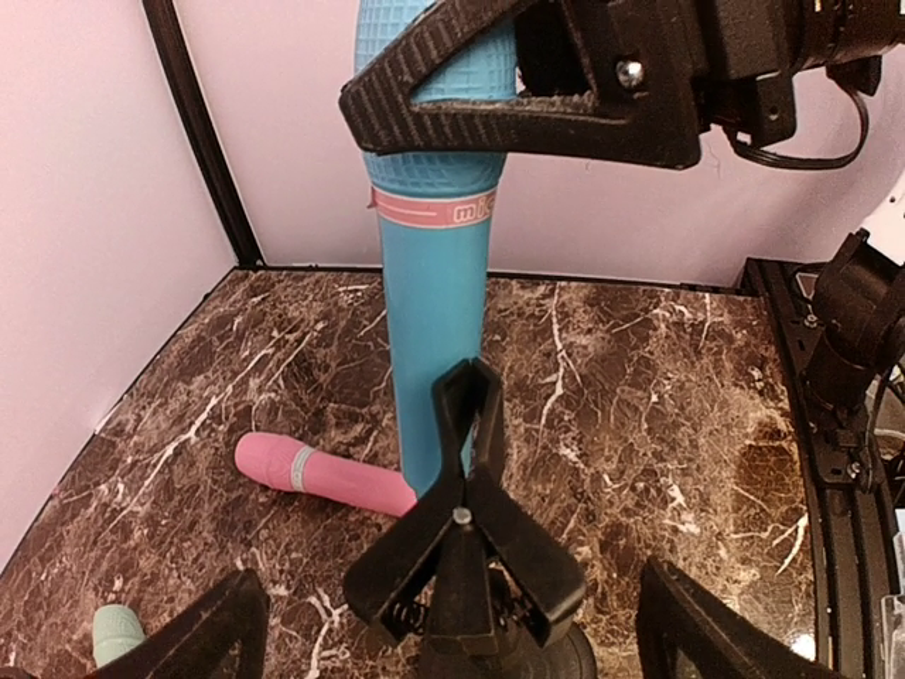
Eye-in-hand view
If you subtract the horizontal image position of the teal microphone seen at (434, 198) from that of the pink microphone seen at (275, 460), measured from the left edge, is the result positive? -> no
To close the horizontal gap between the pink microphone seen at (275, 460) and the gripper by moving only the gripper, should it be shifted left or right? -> left
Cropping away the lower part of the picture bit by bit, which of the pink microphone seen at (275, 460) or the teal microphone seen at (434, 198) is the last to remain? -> the teal microphone
